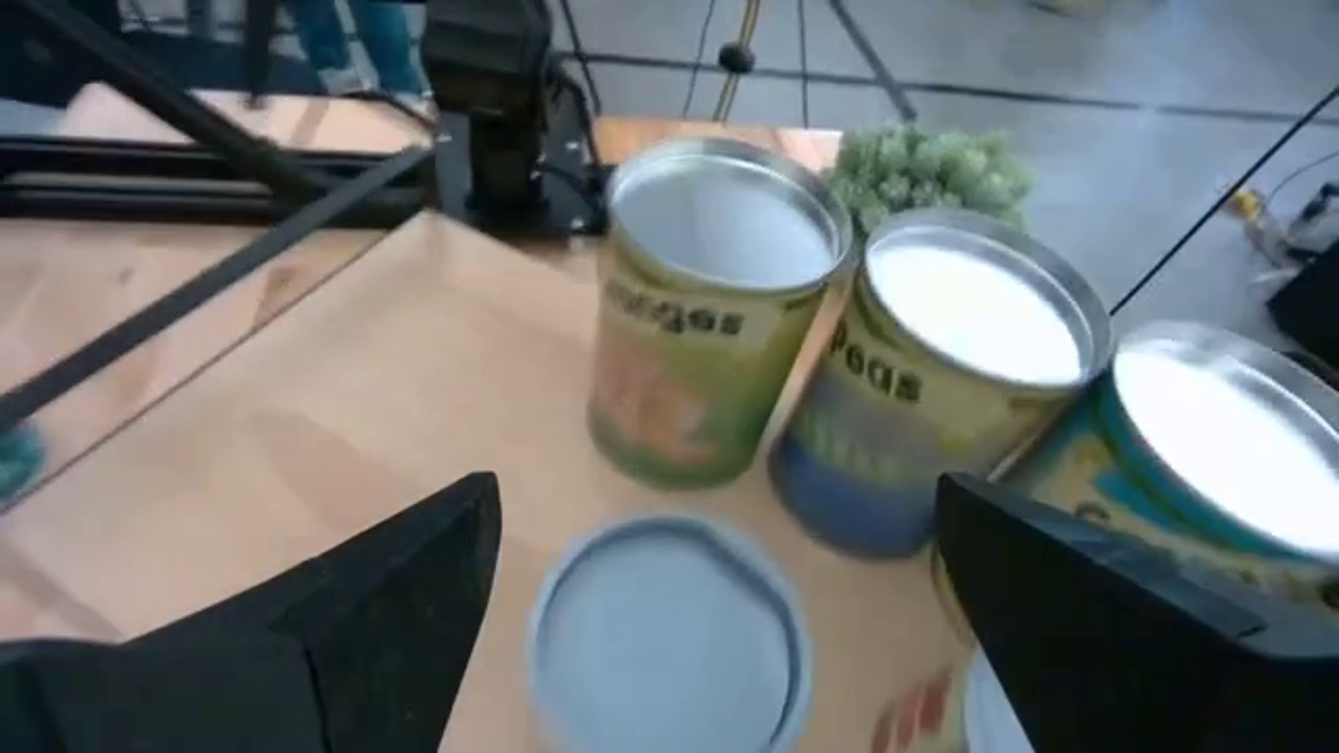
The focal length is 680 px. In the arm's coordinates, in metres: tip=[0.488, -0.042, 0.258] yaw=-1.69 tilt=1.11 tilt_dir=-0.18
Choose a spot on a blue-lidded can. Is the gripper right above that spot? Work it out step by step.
Blue-lidded can: at (1187, 457)
Spot straight below the gripper: (648, 715)
Gap right in the picture ≈ 0.111 m
Gap up in the picture ≈ 0.031 m
Picture right, in the arm's axes = (cos(yaw), sin(yaw)) = (cos(-1.69), sin(-1.69)) = (-0.119, -0.993)
Picture up, in the arm's axes = (-sin(yaw), cos(yaw)) = (0.993, -0.119)
Move = gap right * picture right + gap up * picture up = 0.111 * (-0.119, -0.993) + 0.031 * (0.993, -0.119) = (0.018, -0.114) m
Target = tip + move = (0.488, -0.042) + (0.018, -0.114) = (0.506, -0.156) m
Distance to move = sqrt(0.018^2 + (-0.114)^2) = 0.115 m
Lined up (within 0.02 m)? 0.115 >= 0.02, so no
